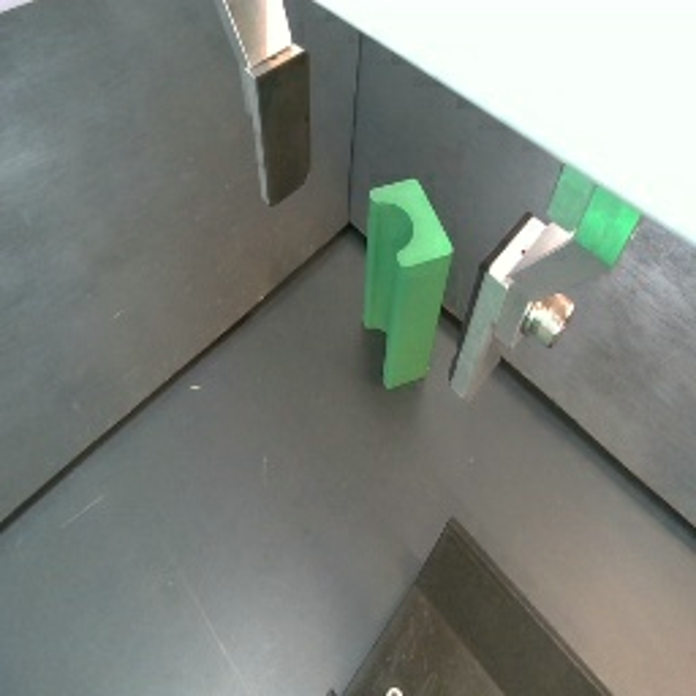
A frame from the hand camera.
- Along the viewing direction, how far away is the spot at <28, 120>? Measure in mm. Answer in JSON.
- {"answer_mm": 277}
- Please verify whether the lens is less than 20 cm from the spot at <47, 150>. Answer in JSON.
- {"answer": false}
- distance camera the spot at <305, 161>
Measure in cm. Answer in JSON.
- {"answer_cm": 17.5}
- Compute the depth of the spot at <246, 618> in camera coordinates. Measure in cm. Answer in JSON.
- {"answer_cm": 25.9}
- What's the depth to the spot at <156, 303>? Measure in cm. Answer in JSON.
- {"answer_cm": 32.2}
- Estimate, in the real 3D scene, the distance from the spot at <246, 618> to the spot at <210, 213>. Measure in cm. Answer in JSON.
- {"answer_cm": 22.6}
